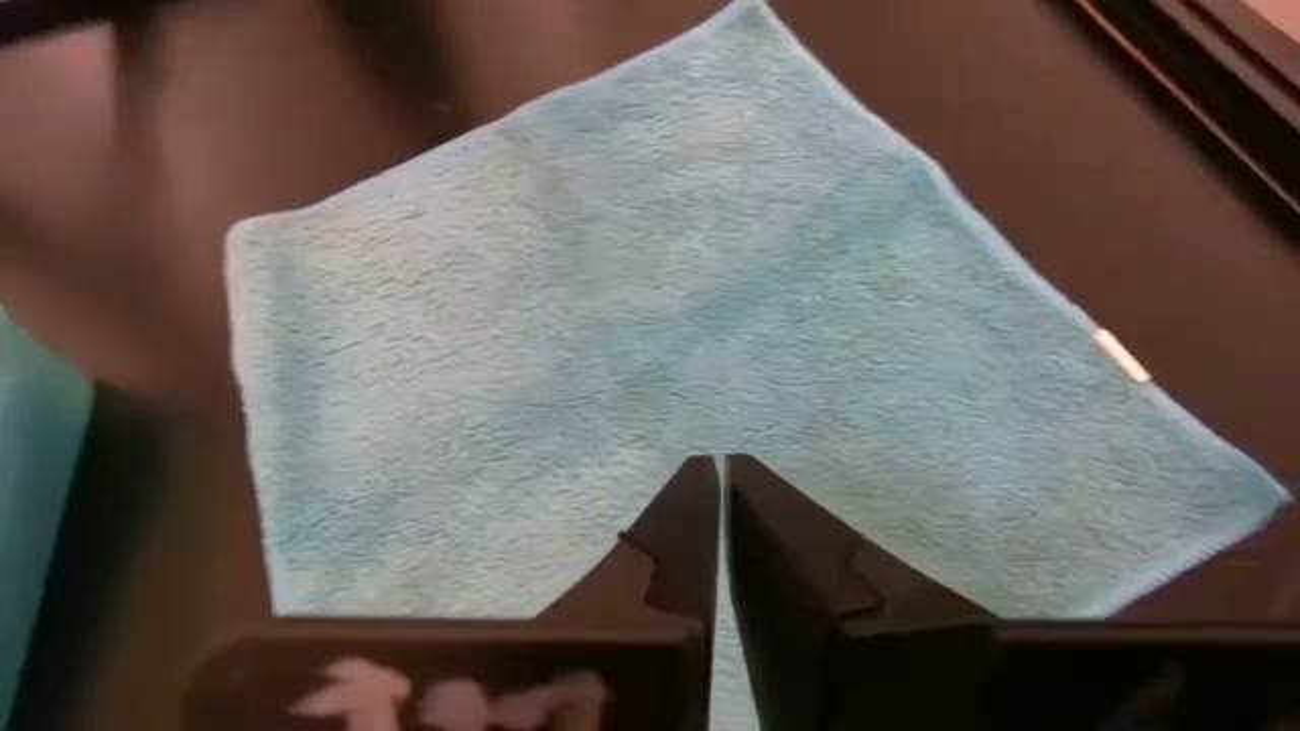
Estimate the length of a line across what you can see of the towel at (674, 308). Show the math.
True span ≈ 34.0 cm
Edges: (232, 308), (1077, 308)
Span in pixels = 1077 − 232 = 845 px
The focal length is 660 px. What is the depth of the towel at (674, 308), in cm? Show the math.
Depth = focal length × true span ÷ span in pixels = 660 × 34.0 ÷ 845 = 26.6 cm
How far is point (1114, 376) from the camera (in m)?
0.22
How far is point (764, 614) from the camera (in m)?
0.08
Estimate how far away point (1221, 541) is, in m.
0.19
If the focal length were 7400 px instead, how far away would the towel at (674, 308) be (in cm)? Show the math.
Depth = focal length × true span ÷ span in pixels = 7400 × 34.0 ÷ 845 = 297.8 cm
